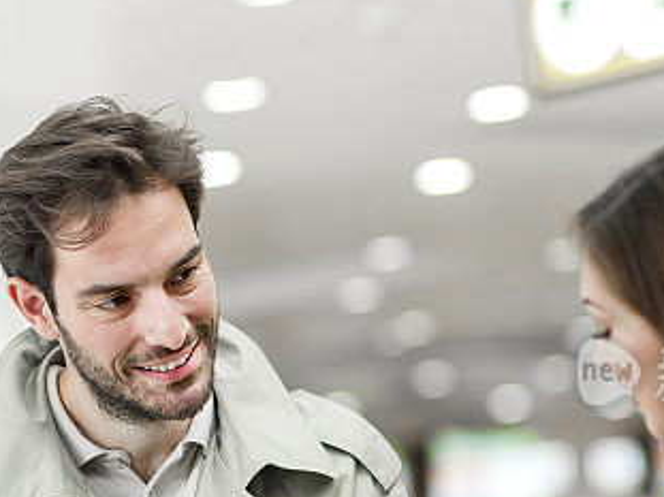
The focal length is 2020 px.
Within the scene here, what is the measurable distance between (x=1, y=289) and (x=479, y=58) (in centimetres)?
224

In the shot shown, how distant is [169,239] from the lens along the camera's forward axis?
7.41 feet

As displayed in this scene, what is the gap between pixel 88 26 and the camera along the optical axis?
6.69 metres

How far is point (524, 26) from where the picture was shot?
197 inches

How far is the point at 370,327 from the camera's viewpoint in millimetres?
14677

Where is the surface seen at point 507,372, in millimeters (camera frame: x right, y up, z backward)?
(1505, -1069, -17514)

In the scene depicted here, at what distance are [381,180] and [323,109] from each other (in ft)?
5.19

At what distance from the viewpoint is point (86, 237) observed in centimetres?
226

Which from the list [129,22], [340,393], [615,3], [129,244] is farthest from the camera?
[340,393]

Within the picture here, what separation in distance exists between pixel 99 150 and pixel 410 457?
1822cm

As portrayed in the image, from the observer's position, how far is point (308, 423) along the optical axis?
2396 millimetres

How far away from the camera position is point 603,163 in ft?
32.4

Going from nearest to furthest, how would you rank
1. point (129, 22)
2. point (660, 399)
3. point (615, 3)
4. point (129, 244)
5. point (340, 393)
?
point (660, 399)
point (129, 244)
point (615, 3)
point (129, 22)
point (340, 393)

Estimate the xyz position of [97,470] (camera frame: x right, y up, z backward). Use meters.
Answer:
(-0.28, -0.26, -2.38)

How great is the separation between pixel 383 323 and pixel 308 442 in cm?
1223

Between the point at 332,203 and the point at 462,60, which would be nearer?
the point at 462,60

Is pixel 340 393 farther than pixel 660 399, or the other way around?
pixel 340 393

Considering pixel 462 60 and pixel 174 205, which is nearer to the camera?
pixel 174 205

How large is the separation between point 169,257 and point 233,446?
0.25m

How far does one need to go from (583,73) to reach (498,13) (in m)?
2.11

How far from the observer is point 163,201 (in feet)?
7.48

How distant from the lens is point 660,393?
1.89m

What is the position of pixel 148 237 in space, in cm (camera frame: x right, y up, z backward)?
(-21, 1, -226)
